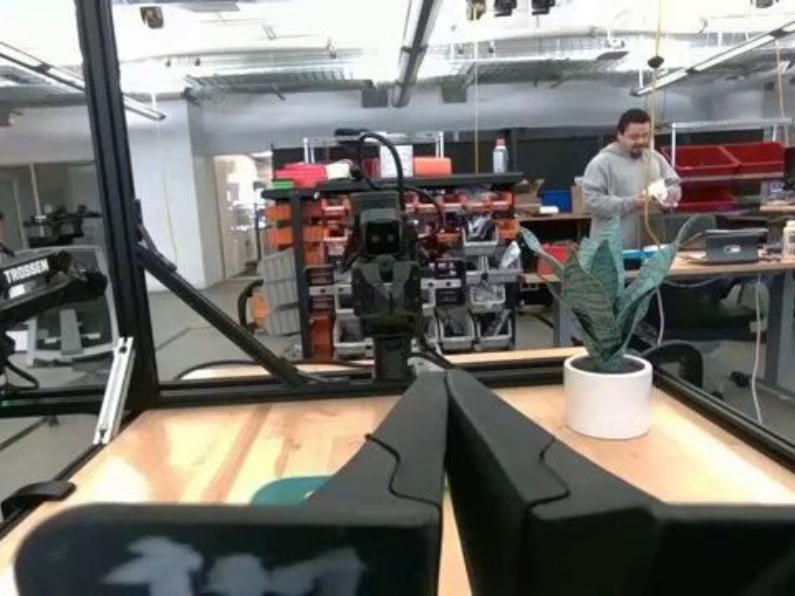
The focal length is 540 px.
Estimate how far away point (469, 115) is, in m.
4.851
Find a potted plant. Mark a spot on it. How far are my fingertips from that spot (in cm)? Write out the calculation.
Where the fingertips would meet: pixel (439, 391), depth ≈ 10.9 cm
Potted plant: pixel (608, 374), depth ≈ 58.4 cm
Forward = object depth - fingertip depth = 58.4 - 10.9 = 47.5 cm
Right of the fingertips ≈ 23.0 cm
Down from the fingertips ≈ 6.3 cm
Distance = √(forward² + right² + down²) = √(47.5² + 23.0² + 6.3²) = 53.2 cm
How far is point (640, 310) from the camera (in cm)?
58.7
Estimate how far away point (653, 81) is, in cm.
435.5
